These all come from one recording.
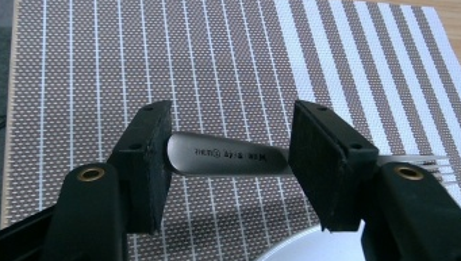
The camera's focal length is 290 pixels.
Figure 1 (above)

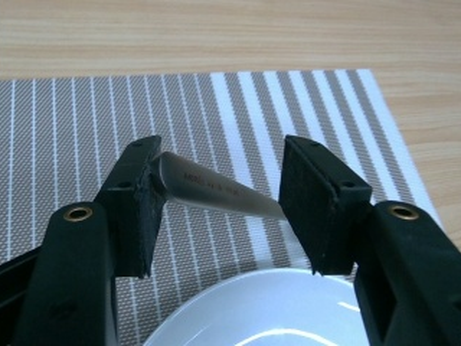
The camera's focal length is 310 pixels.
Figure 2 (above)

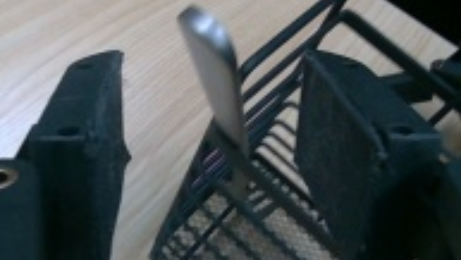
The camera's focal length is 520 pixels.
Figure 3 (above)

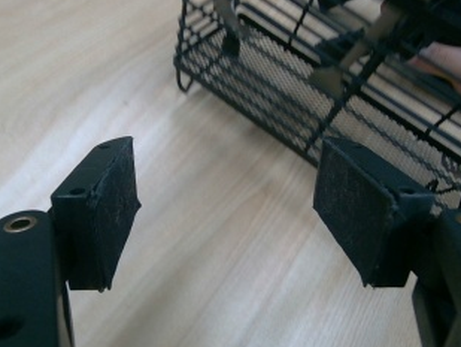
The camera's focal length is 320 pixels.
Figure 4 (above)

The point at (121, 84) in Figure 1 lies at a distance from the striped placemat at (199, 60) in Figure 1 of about 5cm.
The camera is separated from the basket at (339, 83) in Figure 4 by 22cm.
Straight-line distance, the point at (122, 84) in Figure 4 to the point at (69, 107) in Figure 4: 4cm.
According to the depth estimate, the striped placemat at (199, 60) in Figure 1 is 17cm from the camera.
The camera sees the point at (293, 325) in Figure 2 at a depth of 18cm.
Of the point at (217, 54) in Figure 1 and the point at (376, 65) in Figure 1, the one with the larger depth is the point at (376, 65) in Figure 1.
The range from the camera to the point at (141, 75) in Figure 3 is 32cm.
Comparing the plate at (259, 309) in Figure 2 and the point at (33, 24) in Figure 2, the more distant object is the point at (33, 24) in Figure 2.
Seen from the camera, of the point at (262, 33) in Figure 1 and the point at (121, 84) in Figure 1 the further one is the point at (262, 33) in Figure 1.
